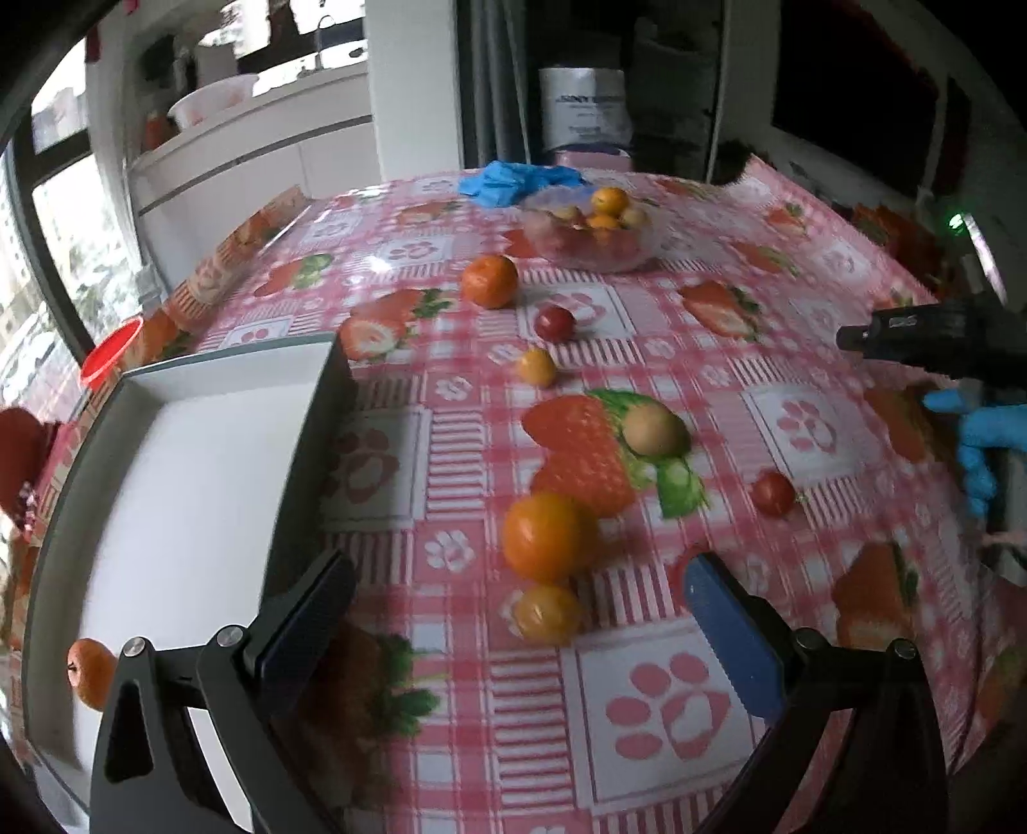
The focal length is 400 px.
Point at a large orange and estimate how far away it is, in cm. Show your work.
Position in the image: (546, 536)
Edges: (500, 537), (599, 537)
Span in pixels = 599 - 500 = 99 px
True span ≈ 3.5 cm
Depth = focal length · true span / span in pixels = 400 · 3.5 / 99 = 14.1 cm
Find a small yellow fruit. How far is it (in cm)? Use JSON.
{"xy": [546, 614], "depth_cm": 12.6}
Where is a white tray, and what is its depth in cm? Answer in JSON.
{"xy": [193, 462], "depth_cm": 18.3}
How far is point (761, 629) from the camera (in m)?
0.07
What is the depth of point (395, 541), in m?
0.16
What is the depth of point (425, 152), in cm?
101.0
